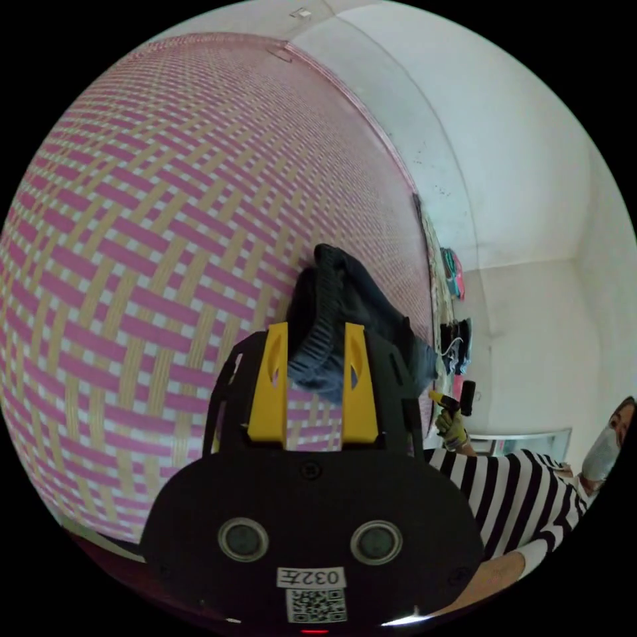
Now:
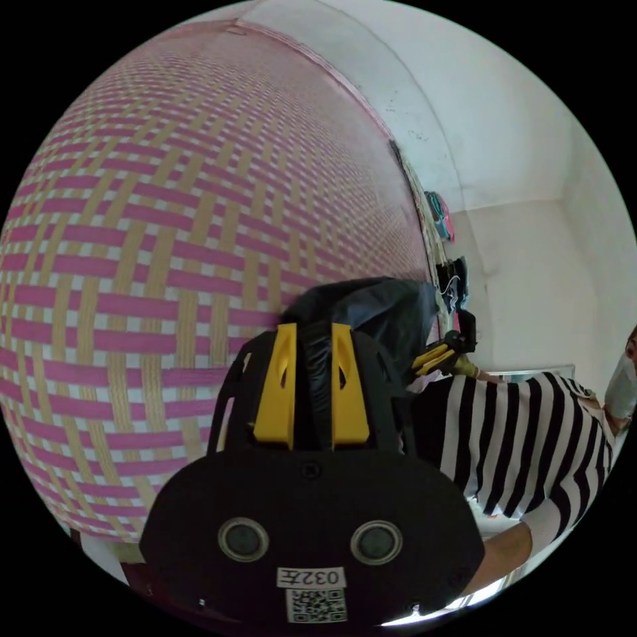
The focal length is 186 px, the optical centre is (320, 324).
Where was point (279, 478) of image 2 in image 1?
on the gripper
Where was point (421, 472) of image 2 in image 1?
on the gripper
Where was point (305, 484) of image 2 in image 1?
on the gripper
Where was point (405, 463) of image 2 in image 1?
on the gripper
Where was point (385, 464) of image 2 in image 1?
on the gripper
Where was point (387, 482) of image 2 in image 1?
on the gripper
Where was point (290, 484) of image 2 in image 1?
on the gripper
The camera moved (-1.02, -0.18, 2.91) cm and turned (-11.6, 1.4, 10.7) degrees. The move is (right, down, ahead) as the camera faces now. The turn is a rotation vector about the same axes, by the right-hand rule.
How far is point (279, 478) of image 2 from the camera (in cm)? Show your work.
Same point in image 1: it moves with the camera, so can't triangulate
Depth: about 4.2 cm
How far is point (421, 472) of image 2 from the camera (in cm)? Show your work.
Same point in image 1: it moves with the camera, so can't triangulate
Depth: about 4.2 cm
